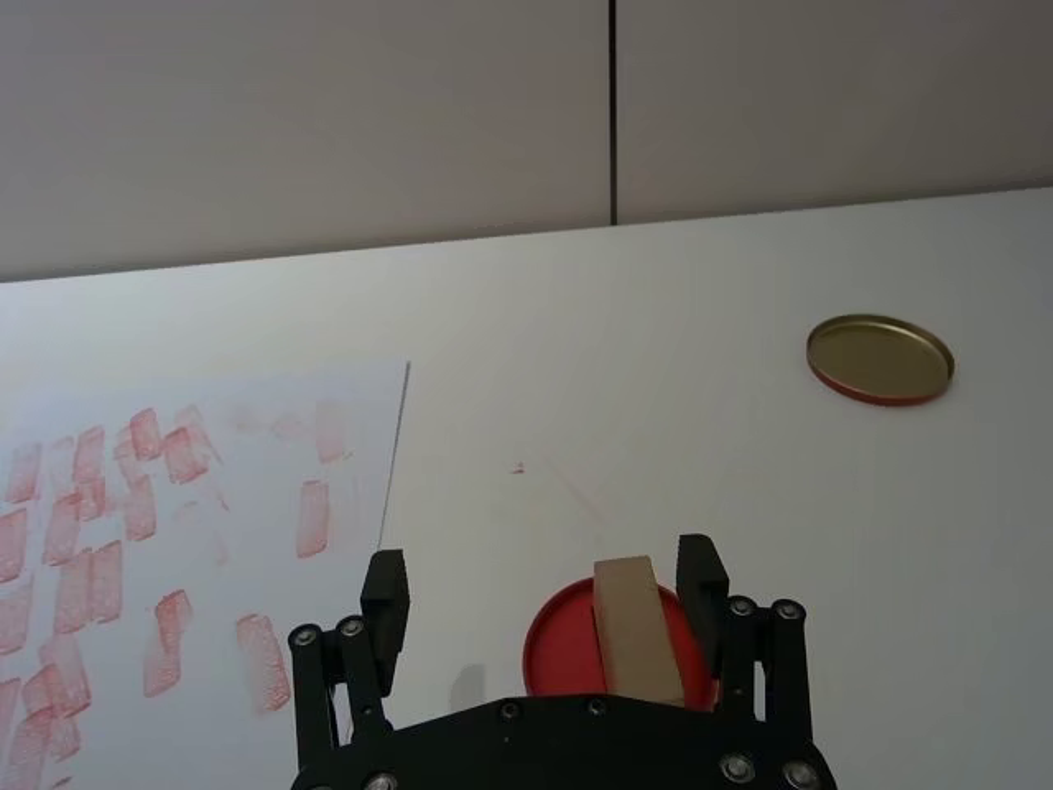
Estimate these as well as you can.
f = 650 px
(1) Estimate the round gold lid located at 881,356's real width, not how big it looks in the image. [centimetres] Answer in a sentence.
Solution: The width across the round gold lid located at 881,356 works out to 7.0 centimetres.
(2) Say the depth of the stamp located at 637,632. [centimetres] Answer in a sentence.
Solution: The depth of the stamp located at 637,632 is 18.6 centimetres.
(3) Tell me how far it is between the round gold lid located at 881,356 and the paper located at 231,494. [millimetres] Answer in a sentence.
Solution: The 3D distance between the round gold lid located at 881,356 and the paper located at 231,494 comes to 322 millimetres.
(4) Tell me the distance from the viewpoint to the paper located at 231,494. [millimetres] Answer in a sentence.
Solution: The paper located at 231,494 lies at roughly 298 millimetres from the camera.
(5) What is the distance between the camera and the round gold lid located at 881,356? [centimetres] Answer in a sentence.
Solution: Seen from the camera, the round gold lid located at 881,356 lies at a depth of 32.3 centimetres.
